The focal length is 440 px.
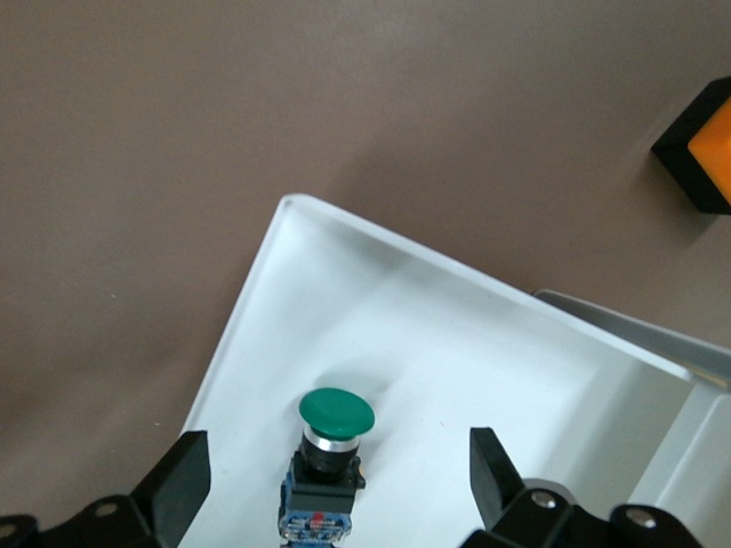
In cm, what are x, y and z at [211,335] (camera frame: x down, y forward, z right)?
(4.1, 30.3, -10.7)

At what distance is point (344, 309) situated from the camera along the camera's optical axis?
0.229 metres

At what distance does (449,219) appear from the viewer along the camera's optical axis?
1.040 ft

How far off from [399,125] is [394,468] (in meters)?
0.218

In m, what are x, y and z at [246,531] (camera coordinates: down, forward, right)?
(0.146, 0.251, -0.070)

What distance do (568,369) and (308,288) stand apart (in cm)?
16.7

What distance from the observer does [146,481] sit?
4.58 inches

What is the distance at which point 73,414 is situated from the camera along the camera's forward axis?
29.7 centimetres

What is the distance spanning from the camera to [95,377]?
0.295 metres

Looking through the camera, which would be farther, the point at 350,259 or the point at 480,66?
the point at 480,66

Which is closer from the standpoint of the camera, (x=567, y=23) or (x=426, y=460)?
(x=426, y=460)

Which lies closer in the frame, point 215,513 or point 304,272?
point 304,272

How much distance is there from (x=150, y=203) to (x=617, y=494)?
330 millimetres

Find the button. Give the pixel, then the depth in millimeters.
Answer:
[324, 456], 213 millimeters

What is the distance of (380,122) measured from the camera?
0.294 meters

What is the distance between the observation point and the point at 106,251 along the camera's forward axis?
279 mm

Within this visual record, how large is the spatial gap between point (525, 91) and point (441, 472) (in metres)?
0.260

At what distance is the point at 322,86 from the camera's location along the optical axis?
282mm
